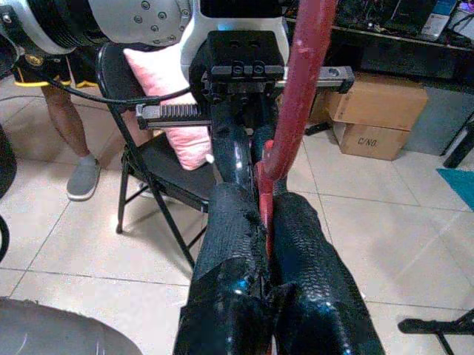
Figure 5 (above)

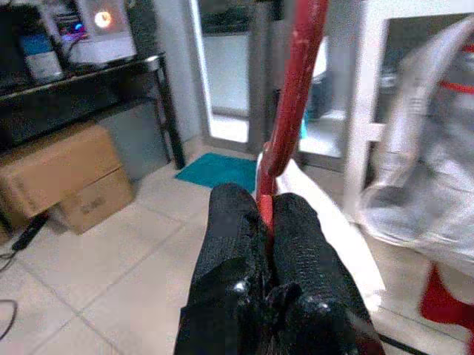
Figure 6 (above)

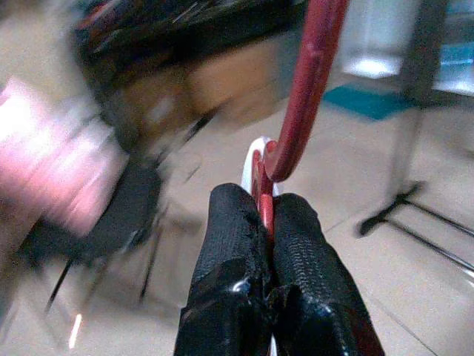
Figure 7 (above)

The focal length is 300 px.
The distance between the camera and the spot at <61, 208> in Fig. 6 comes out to 121.9 centimetres.
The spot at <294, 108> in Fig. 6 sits 6.5 centimetres from the camera.
